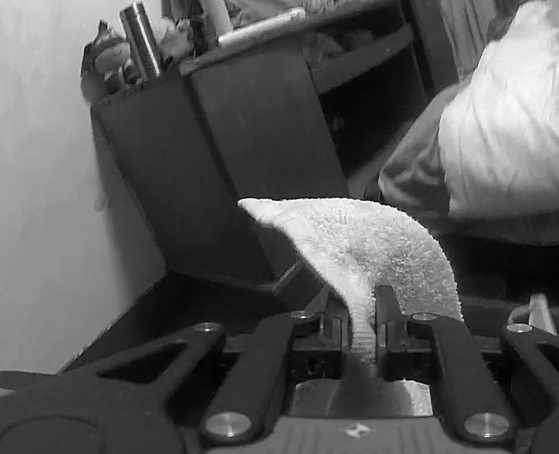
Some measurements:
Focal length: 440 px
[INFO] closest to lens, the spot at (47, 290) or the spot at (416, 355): the spot at (416, 355)
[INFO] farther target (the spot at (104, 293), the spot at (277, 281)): the spot at (104, 293)
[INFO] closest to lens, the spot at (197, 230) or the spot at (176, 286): the spot at (197, 230)
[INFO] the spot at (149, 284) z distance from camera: 1253 millimetres
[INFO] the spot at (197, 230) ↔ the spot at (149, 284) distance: 306 millimetres
